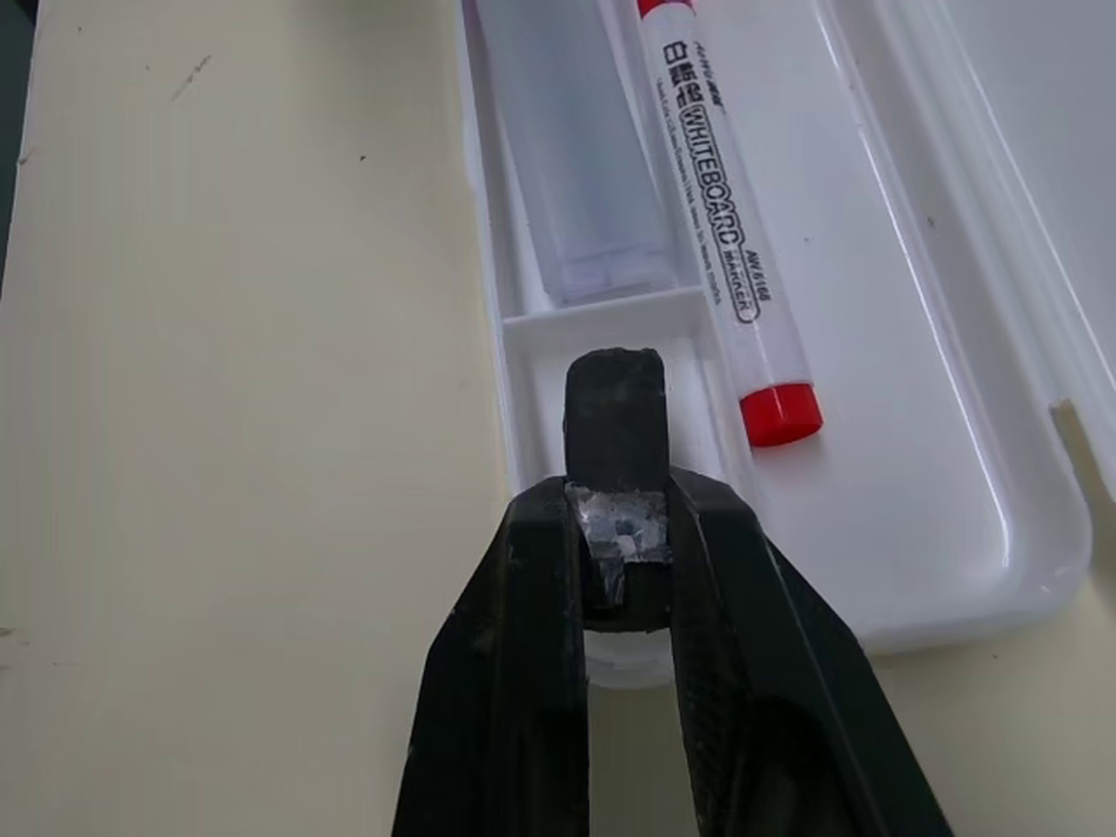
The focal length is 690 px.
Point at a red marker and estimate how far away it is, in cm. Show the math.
Pixel: (780, 410)
Opposite edges: (691, 228), (756, 209)
Apparent size = sqrt((756 - 691)**2 + (228 - 209)**2) = 68 px
Physical size ~ 1.2 cm
Depth = focal length * physical size / apparent size = 690 * 1.2 / 68 = 12.2 cm
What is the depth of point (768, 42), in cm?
14.8
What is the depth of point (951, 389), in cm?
12.3
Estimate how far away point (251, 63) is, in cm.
16.4
